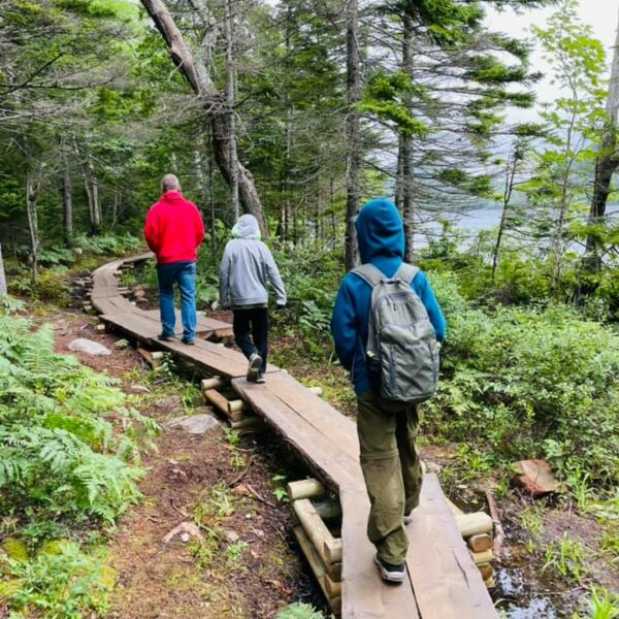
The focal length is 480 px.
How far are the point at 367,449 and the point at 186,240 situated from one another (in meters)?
4.96

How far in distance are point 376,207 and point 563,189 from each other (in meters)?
9.26

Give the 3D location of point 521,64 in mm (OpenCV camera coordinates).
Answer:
(4729, -5465, 10633)

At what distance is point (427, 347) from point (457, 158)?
10780mm

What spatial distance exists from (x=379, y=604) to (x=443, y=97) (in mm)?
12424

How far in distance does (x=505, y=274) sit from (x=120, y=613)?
435 inches

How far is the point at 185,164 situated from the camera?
608 inches

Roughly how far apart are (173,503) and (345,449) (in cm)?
151

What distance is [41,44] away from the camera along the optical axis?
34.4 feet

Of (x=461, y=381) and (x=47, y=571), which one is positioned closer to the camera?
(x=47, y=571)

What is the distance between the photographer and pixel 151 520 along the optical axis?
3627 mm

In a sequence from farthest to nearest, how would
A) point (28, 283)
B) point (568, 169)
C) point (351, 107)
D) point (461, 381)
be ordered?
1. point (28, 283)
2. point (568, 169)
3. point (351, 107)
4. point (461, 381)

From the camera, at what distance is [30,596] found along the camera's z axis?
2.57m

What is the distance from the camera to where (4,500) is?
321 cm

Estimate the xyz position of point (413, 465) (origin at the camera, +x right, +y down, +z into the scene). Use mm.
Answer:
(667, 1005, 3064)

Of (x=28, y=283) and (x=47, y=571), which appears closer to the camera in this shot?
(x=47, y=571)

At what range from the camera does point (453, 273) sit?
492 inches

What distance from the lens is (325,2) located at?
8.50m

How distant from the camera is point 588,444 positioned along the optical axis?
532 cm

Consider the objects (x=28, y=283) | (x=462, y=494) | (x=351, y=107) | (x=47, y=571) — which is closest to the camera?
(x=47, y=571)

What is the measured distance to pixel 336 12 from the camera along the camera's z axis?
866 cm

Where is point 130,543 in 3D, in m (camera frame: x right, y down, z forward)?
(-1.25, 1.63, 3.32)
